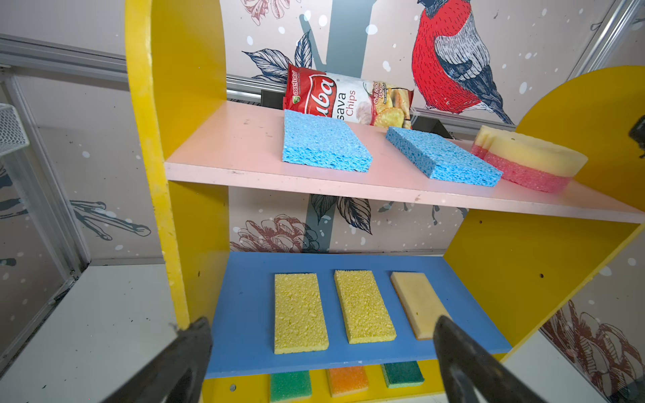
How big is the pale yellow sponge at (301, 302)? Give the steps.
Actual size ≈ 11.8 cm
Opposite edges: (301, 273), (301, 351)
Size in the image = 351 − 273 = 78 px
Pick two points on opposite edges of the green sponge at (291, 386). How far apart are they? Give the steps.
Actual size ≈ 6.9 cm
Opposite edges: (270, 388), (311, 385)
Size in the image = √((311 − 270)² + (388 − 385)²) = 41 px
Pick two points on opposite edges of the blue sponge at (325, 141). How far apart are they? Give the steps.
Actual size ≈ 7.5 cm
Opposite edges: (284, 135), (365, 147)
Size in the image = √((365 − 284)² + (147 − 135)²) = 82 px
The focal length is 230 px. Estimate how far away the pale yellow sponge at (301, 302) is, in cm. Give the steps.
Distance = focal length × actual size ÷ size in the image = 230 × 11.8 ÷ 78 = 34.8 cm
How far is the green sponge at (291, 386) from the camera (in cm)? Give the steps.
Distance = focal length × actual size ÷ size in the image = 230 × 6.9 ÷ 41 = 38.7 cm
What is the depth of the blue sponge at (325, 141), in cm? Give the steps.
Distance = focal length × actual size ÷ size in the image = 230 × 7.5 ÷ 82 = 21.0 cm
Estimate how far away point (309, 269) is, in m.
0.447
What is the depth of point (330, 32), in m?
0.456
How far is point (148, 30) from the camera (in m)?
0.120
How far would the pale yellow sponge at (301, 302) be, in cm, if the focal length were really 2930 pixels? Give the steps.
Distance = focal length × actual size ÷ size in the image = 2930 × 11.8 ÷ 78 = 443.3 cm
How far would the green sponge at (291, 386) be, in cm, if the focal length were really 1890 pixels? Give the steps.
Distance = focal length × actual size ÷ size in the image = 1890 × 6.9 ÷ 41 = 318.1 cm
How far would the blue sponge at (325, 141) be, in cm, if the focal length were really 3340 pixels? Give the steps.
Distance = focal length × actual size ÷ size in the image = 3340 × 7.5 ÷ 82 = 305.5 cm
